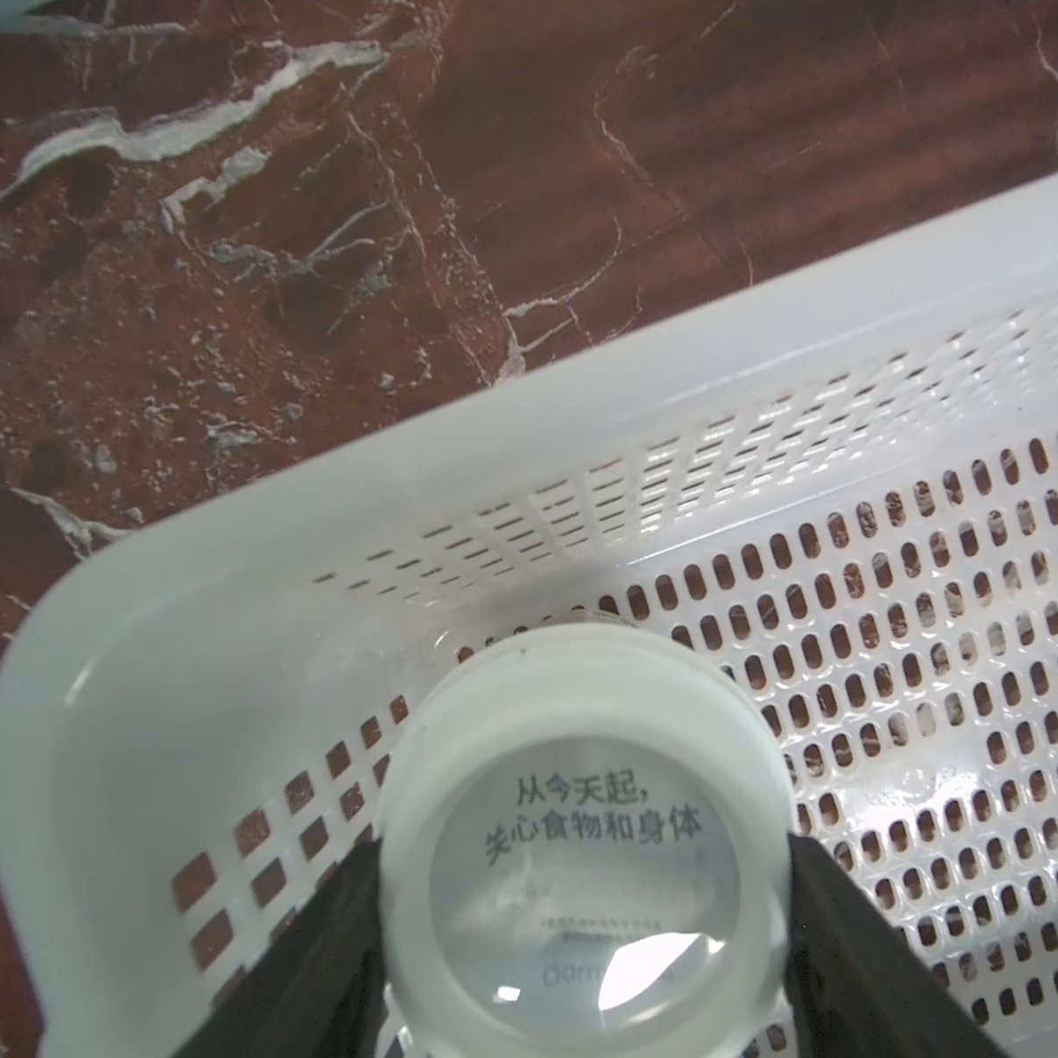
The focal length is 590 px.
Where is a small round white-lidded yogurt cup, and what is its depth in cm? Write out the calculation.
Position in the image: (584, 871)
Opposite edges: (379, 839), (789, 839)
Size in the image = 789 - 379 = 410 px
Physical size ≈ 6.0 cm
Distance from the camera = focal length × physical size / size in the image = 590 × 6.0 / 410 = 8.6 cm
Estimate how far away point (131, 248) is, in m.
0.186
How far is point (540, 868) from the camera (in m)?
0.089
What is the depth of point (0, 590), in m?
0.191
